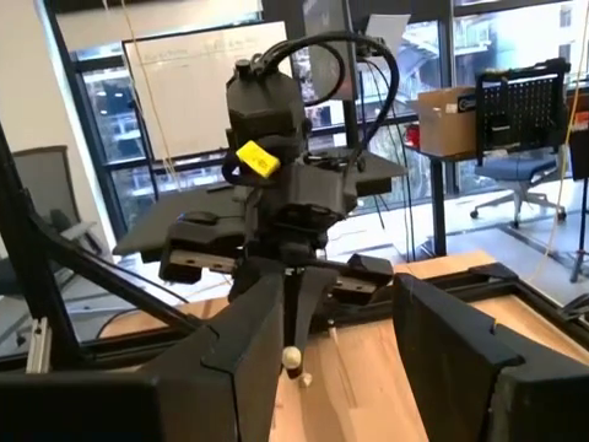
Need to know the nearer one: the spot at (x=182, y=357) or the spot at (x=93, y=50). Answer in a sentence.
Between the spot at (x=182, y=357) and the spot at (x=93, y=50), the lens is nearest to the spot at (x=182, y=357).
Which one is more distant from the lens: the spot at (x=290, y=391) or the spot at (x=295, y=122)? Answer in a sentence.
Of the pair the spot at (x=290, y=391) and the spot at (x=295, y=122), the one farther out is the spot at (x=290, y=391).
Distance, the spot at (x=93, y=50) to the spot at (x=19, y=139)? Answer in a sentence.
Going straight from the spot at (x=93, y=50) to the spot at (x=19, y=139) covers 0.876 meters.
